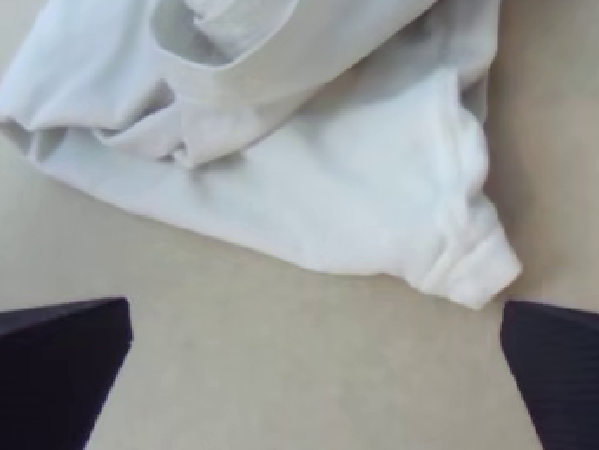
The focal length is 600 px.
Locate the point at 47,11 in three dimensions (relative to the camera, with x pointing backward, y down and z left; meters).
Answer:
(-0.299, -0.117, 0.143)

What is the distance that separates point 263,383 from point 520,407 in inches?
3.71

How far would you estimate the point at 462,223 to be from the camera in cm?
17.5

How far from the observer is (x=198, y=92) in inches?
8.80

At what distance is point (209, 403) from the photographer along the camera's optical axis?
0.746ft

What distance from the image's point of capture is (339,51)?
20.7 cm

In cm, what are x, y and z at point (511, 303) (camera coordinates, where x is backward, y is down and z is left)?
(-10.4, 1.5, -3.9)

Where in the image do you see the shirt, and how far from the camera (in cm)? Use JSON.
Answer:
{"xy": [356, 174], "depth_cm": 21.2}

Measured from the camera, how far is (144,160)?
0.901ft

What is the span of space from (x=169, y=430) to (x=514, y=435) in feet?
0.441

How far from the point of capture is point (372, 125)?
0.705 ft

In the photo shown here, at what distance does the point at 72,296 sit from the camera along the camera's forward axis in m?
0.279

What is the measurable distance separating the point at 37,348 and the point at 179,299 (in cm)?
17.3

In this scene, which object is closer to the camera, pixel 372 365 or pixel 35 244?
pixel 372 365

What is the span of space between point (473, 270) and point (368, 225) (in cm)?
4.0

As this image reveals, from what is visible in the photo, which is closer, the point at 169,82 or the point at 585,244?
the point at 585,244

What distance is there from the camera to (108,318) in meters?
0.099

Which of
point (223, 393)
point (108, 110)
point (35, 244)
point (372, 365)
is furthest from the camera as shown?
point (35, 244)
